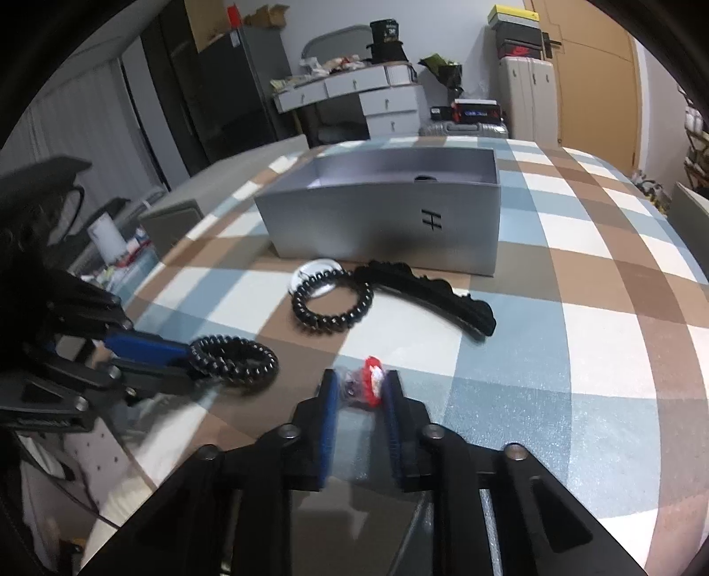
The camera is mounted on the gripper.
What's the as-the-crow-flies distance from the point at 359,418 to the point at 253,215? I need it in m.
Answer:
0.328 m.
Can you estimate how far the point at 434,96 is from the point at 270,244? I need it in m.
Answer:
1.926 m.
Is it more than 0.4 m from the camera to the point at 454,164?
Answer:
No.
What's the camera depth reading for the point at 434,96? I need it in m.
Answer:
1.438 m.
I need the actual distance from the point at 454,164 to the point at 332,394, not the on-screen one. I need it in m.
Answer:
0.210 m.
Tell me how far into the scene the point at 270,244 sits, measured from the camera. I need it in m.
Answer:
0.268 m.
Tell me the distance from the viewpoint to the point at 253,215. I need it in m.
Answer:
0.349 m.
